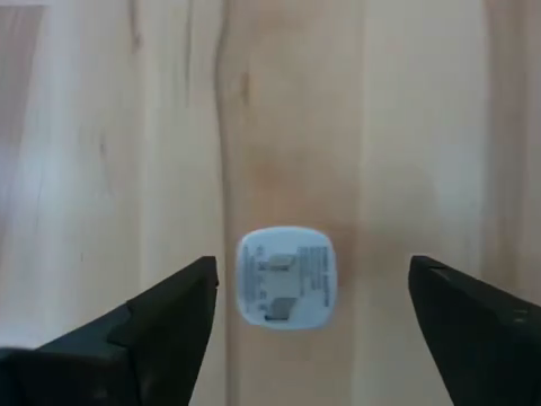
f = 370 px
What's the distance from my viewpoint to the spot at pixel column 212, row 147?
14.6 cm
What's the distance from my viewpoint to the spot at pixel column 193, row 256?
14.8 cm
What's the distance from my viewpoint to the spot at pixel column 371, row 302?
13.5 cm
